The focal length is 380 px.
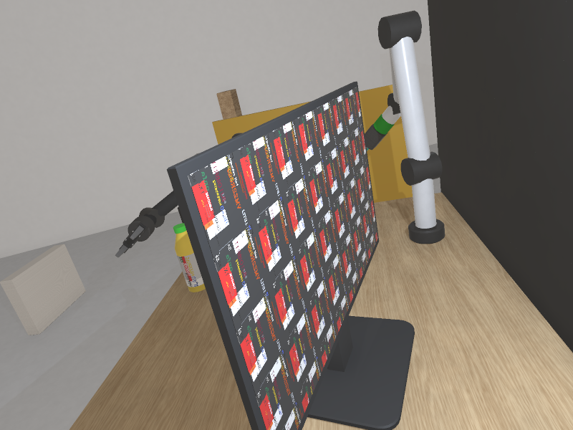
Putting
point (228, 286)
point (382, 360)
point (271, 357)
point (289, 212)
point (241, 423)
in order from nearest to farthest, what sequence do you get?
point (228, 286)
point (271, 357)
point (289, 212)
point (241, 423)
point (382, 360)

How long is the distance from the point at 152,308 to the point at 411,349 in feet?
7.546

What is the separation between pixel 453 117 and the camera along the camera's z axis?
3.113 feet

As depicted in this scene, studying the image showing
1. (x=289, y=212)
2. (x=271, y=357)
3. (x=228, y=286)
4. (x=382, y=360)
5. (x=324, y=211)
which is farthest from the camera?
(x=382, y=360)

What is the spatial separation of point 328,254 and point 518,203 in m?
0.371

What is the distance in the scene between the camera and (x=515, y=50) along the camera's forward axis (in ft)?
1.890

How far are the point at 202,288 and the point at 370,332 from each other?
1.471ft

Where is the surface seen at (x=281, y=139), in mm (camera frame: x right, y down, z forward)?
(-6, -78, 396)

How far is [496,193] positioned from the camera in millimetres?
744

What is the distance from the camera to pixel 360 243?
66.0 cm

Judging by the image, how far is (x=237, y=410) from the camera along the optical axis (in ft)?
1.880

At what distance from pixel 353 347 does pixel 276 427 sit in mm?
292

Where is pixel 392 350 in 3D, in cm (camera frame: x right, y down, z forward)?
(16.8, 21.4, 60.6)

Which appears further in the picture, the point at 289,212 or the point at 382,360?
the point at 382,360

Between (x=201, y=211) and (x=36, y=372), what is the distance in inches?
99.08

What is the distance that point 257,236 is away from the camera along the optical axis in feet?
1.134

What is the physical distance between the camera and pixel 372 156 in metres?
1.502

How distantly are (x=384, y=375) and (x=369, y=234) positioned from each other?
0.821 ft

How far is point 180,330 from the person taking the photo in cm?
79.7

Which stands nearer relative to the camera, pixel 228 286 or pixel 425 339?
pixel 228 286

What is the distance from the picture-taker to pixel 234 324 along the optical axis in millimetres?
308

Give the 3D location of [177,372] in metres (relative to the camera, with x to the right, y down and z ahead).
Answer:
(-0.192, 0.278, 0.679)
